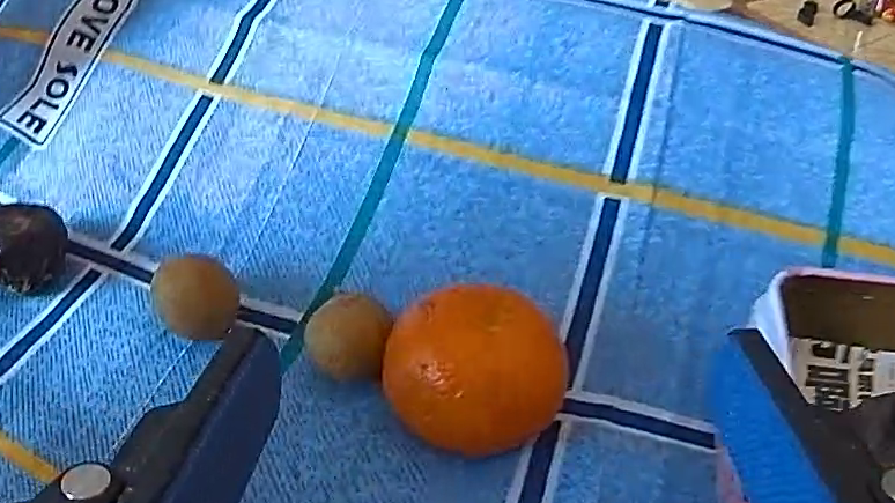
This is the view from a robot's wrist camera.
In terms of depth, which comes first from the camera: the blue checked cloth near (599, 105) or the dark wrinkled fruit near (17, 246)? Tell me briefly.
The dark wrinkled fruit is closer.
Let me know whether the big orange near (474, 368) exceeds 0.024 m in width. Yes or no?
Yes
